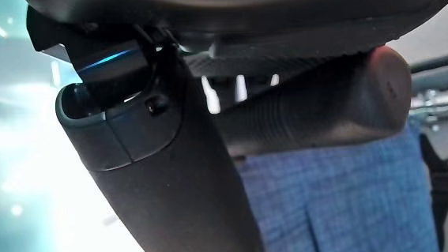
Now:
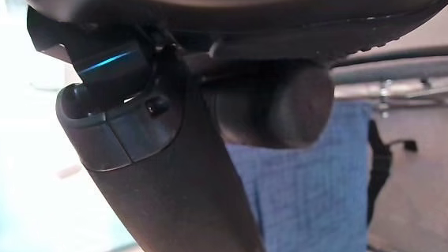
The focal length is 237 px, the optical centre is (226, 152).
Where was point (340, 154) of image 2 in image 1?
[395, 173]
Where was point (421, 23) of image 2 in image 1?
on the gripper
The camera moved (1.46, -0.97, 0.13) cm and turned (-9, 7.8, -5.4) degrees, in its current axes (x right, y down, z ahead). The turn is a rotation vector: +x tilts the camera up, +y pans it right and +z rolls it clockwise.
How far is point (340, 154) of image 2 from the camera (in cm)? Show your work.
In image 1: (395, 173)
Lens distortion: small
With the camera's turn undone = (395, 173) rotated by (9, -7.8, 5.4) degrees = (349, 149)
Disparity in x = 349 - 340 = 9 px, too small to triangulate
Depth by eye ≈ 41.1 cm
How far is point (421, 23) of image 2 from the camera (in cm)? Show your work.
In image 1: it moves with the camera, so can't triangulate
Depth by eye ≈ 5.2 cm
